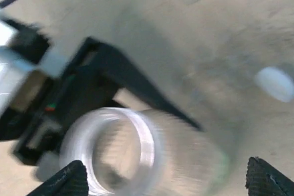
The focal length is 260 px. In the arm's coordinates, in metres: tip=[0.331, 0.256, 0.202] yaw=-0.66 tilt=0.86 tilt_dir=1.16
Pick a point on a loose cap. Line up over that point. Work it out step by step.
Loose cap: pixel (276, 83)
Spot straight below the gripper: (195, 174)
Gap right in the image ≈ 0.067 m
Gap up in the image ≈ 0.093 m
Image right, in the arm's axes = (cos(yaw), sin(yaw)) = (cos(-0.66), sin(-0.66)) = (0.790, -0.613)
Image up, in the arm's axes = (-sin(yaw), cos(yaw)) = (0.613, 0.790)
Move = gap right · image right + gap up · image up = 0.067 · (0.790, -0.613) + 0.093 · (0.613, 0.790) = (0.110, 0.032) m
Target = tip + move = (0.331, 0.256) + (0.110, 0.032) = (0.441, 0.288) m
Distance to move = √(0.110² + 0.032²) = 0.115 m
Lined up before the move (within 0.02 m)? 0.115 ≥ 0.02, so no
